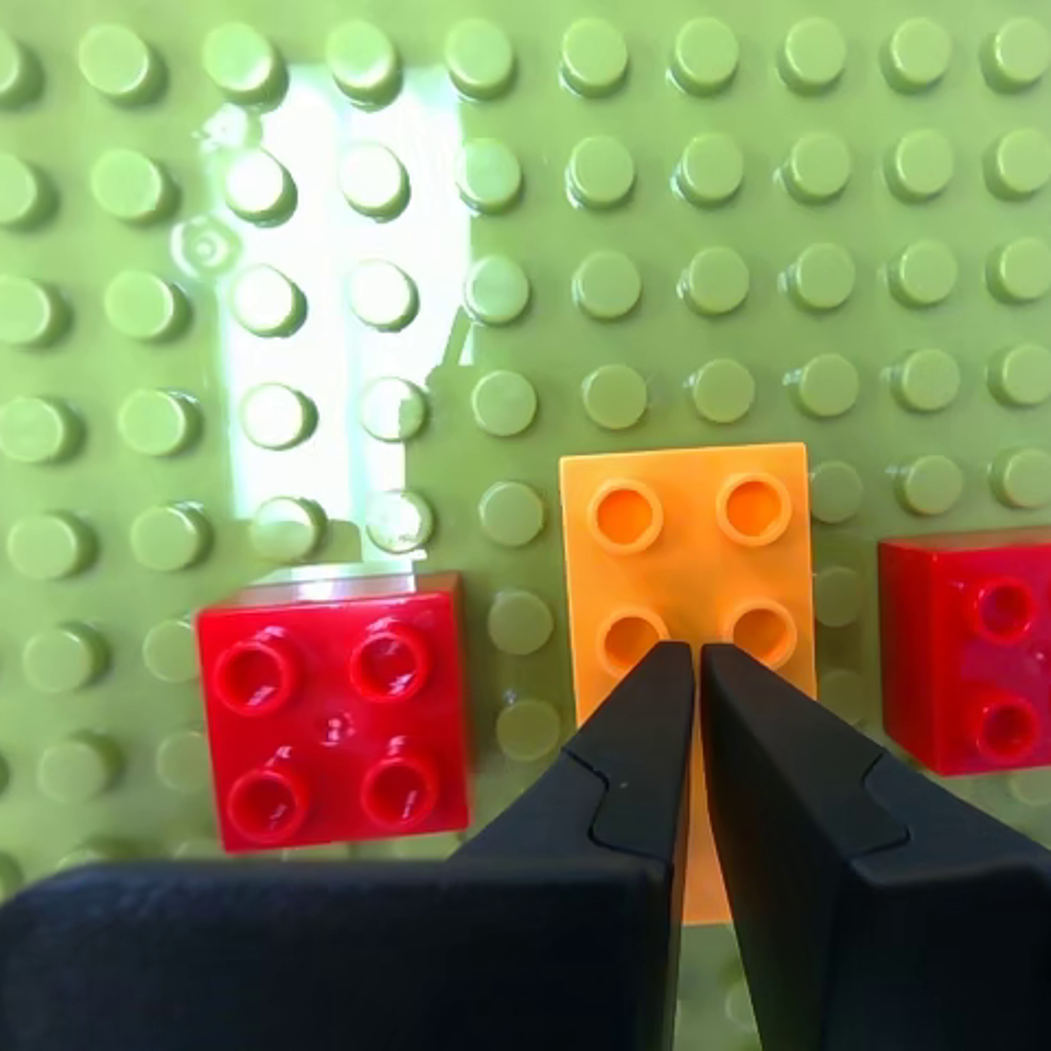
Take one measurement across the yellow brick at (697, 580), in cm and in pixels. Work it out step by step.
True size ~ 3.2 cm
Endpoints: (569, 589), (811, 573)
Size in pixels = sqrt((811 - 569)**2 + (589 - 573)**2) = 243 px
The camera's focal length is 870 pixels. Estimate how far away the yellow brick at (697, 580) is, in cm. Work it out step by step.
Distance = focal length * true size / size in pixels = 870 * 3.2 / 243 = 11.5 cm
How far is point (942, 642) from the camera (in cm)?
11.7
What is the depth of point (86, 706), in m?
0.122
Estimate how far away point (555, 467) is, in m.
0.126
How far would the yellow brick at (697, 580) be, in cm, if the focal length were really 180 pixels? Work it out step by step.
Distance = focal length * true size / size in pixels = 180 * 3.2 / 243 = 2.4 cm
